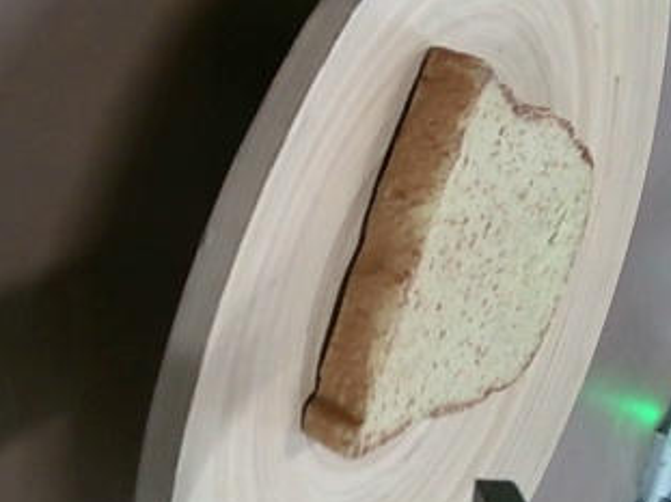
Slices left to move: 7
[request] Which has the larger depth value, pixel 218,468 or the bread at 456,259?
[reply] The bread at 456,259.
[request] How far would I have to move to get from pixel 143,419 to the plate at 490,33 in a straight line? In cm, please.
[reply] Approx. 15.5 cm.
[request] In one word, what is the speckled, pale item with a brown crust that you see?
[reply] Bread
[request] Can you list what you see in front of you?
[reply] A slice of bread on a pale wooden board or plate, a green glow on the right, and dark parts at the edges.
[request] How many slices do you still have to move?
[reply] 7 slices
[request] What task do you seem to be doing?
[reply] Possibly picking up or placing bread
